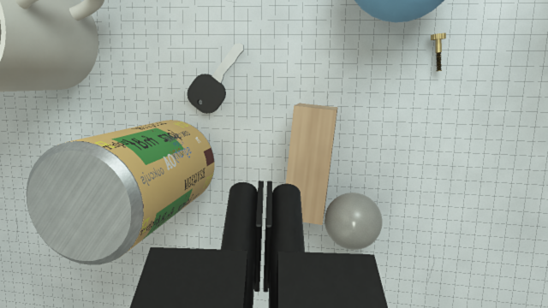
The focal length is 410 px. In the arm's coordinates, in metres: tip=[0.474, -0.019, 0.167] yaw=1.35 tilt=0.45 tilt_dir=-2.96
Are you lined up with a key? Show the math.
Key: pixel (212, 84)
Going straight down, the gripper lands at: (315, 132)
Gap right in the image ~ -0.080 m
Gap up in the image ~ 0.028 m
Image right, in the arm's axes = (cos(yaw), sin(yaw)) = (cos(1.35), sin(1.35)) = (0.219, 0.976)
Image up, in the arm's axes = (-sin(yaw), cos(yaw)) = (-0.976, 0.219)
Move = gap right * image right + gap up * image up = -0.080 * (0.219, 0.976) + 0.028 * (-0.976, 0.219) = (-0.045, -0.072) m
New position = tip + move = (0.474, -0.019) + (-0.045, -0.072) = (0.429, -0.091) m
Distance to move = sqrt((-0.045)**2 + (-0.072)**2) = 0.085 m
Lined up (within 0.02 m)? 0.085 >= 0.02, so no
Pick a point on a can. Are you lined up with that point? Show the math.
Can: pixel (116, 187)
Going straight down, the gripper lands at: (315, 132)
Gap right in the image ~ -0.090 m
Gap up in the image ~ -0.021 m
Image right, in the arm's axes = (cos(yaw), sin(yaw)) = (cos(1.35), sin(1.35)) = (0.219, 0.976)
Image up, in the arm's axes = (-sin(yaw), cos(yaw)) = (-0.976, 0.219)
Move = gap right * image right + gap up * image up = -0.090 * (0.219, 0.976) + (-0.021) * (-0.976, 0.219) = (0.001, -0.092) m
New position = tip + move = (0.474, -0.019) + (0.001, -0.092) = (0.475, -0.111) m
Distance to move = sqrt(0.001**2 + (-0.092)**2) = 0.092 m
Lined up (within 0.02 m)? 0.092 >= 0.02, so no
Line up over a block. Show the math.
Block: pixel (312, 157)
Going straight down, the gripper lands at: (315, 132)
Gap right in the image ~ -0.001 m
Gap up in the image ~ -0.017 m
Image right, in the arm's axes = (cos(yaw), sin(yaw)) = (cos(1.35), sin(1.35)) = (0.219, 0.976)
Image up, in the arm's axes = (-sin(yaw), cos(yaw)) = (-0.976, 0.219)
Move = gap right * image right + gap up * image up = -0.001 * (0.219, 0.976) + (-0.017) * (-0.976, 0.219) = (0.016, -0.005) m
New position = tip + move = (0.474, -0.019) + (0.016, -0.005) = (0.490, -0.024) m
Distance to move = sqrt(0.016**2 + (-0.005)**2) = 0.017 m
Lined up before moving (within 0.02 m)? 0.017 < 0.02, so yes
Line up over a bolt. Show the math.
Bolt: pixel (438, 48)
Going straight down, the gripper lands at: (315, 132)
Gap right in the image ~ 0.076 m
Gap up in the image ~ 0.057 m
Image right, in the arm's axes = (cos(yaw), sin(yaw)) = (cos(1.35), sin(1.35)) = (0.219, 0.976)
Image up, in the arm's axes = (-sin(yaw), cos(yaw)) = (-0.976, 0.219)
Move = gap right * image right + gap up * image up = 0.076 * (0.219, 0.976) + 0.057 * (-0.976, 0.219) = (-0.039, 0.087) m
New position = tip + move = (0.474, -0.019) + (-0.039, 0.087) = (0.435, 0.068) m
Distance to move = sqrt((-0.039)**2 + 0.087**2) = 0.095 m
Lined up before moving (within 0.02 m)? 0.095 >= 0.02, so no
